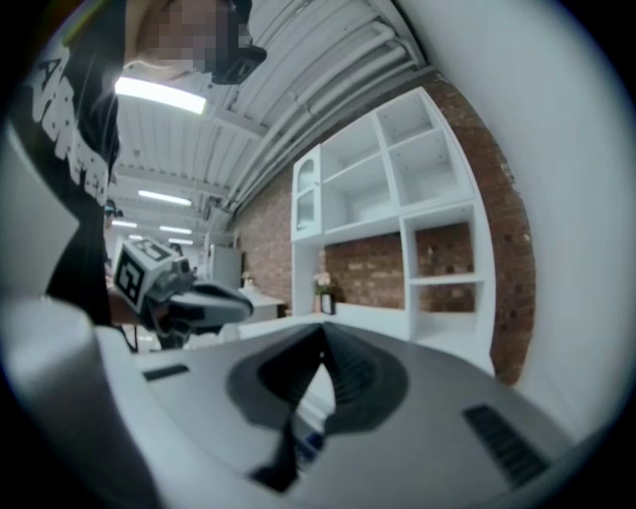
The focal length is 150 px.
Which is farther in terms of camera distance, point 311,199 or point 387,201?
point 311,199

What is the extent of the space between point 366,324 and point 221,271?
2503 millimetres

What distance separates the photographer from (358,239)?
1.01m

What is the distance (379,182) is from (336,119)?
103.3cm

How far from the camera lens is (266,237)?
204.5 cm

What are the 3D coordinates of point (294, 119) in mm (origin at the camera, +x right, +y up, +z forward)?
(-376, 1662, 1503)

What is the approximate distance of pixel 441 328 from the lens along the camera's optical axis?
1.702 feet

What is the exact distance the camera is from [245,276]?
2.23 m

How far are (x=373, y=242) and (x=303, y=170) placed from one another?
0.73 m

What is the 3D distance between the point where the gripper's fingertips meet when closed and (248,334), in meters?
0.72

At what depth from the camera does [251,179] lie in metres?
2.05

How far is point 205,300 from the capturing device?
13.8cm

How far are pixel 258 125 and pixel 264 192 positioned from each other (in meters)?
1.03

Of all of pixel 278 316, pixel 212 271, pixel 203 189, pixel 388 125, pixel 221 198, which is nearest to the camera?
pixel 388 125

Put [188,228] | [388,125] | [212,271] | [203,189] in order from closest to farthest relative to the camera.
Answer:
[388,125] < [212,271] < [203,189] < [188,228]

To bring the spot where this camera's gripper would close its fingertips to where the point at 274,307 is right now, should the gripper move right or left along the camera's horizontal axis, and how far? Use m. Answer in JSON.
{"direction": "left", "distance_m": 0.510}

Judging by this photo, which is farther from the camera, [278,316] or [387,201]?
[278,316]

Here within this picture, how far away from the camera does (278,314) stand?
1523 mm

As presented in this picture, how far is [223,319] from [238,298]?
34mm

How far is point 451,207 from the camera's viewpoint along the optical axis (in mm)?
399

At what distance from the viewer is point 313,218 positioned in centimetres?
89.6

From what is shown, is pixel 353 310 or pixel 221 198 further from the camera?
pixel 221 198

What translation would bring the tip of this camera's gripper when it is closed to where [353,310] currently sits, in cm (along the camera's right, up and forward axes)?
(19.3, -33.3, 78.8)

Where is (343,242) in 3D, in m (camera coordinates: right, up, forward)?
(0.144, 0.062, 1.103)

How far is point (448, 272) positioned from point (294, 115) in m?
2.19

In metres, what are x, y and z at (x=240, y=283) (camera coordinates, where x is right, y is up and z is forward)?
(-1.541, -0.622, 2.493)

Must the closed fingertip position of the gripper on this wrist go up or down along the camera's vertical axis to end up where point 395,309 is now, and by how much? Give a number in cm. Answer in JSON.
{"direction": "down", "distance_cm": 27.9}
